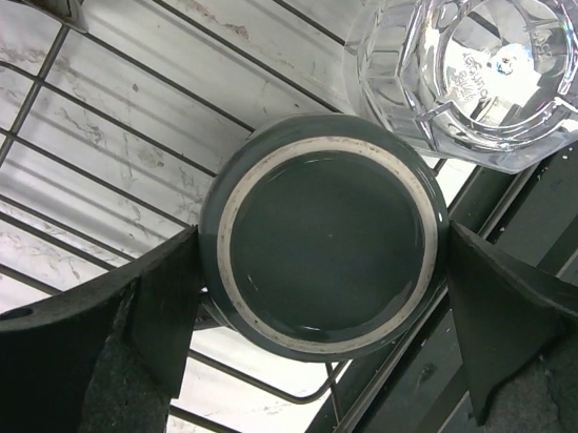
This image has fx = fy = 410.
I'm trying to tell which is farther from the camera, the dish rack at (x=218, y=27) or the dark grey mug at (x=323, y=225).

the dish rack

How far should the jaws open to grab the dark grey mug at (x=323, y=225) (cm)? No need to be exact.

8 centimetres

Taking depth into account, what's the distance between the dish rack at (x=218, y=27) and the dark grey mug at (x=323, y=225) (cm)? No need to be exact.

14 centimetres

